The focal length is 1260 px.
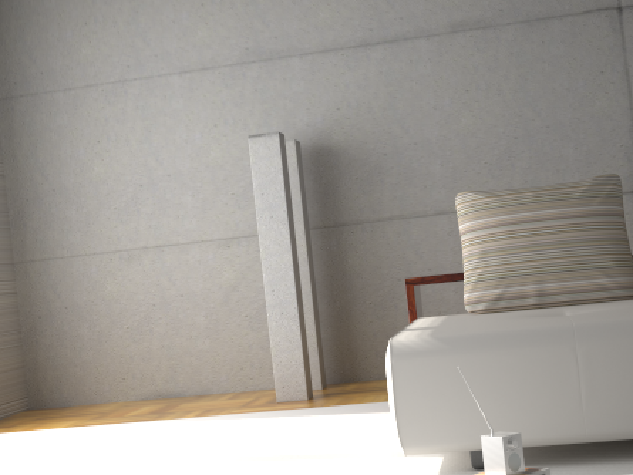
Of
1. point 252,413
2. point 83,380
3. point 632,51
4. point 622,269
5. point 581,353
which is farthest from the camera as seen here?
point 83,380

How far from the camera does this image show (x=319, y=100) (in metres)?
8.82

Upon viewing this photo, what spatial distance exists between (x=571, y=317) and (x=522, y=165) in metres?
3.73

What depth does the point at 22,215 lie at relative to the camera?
9142 mm

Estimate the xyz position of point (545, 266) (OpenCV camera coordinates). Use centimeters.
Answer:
(105, 14, 591)

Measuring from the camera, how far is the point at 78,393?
357 inches

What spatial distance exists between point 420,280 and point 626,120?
285 centimetres

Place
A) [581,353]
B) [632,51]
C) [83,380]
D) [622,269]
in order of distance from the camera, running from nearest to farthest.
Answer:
[581,353] → [622,269] → [632,51] → [83,380]

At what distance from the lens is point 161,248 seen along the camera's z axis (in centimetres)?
898

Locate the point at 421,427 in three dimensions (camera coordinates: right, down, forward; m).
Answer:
(0.39, 0.70, 4.70)

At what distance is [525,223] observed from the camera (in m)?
6.04

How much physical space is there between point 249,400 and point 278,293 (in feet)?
2.67

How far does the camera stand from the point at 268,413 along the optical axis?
7357 mm

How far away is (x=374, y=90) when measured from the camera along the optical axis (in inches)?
345

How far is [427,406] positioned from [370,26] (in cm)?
457

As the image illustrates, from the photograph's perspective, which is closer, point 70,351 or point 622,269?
point 622,269

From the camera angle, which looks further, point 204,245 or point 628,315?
point 204,245

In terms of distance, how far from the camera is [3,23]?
9.17m

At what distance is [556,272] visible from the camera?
5.89 m

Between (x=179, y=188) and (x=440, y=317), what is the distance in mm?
3418

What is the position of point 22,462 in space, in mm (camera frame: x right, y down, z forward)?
(-1478, 1134, 6215)

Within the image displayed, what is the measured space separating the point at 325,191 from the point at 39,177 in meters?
2.12
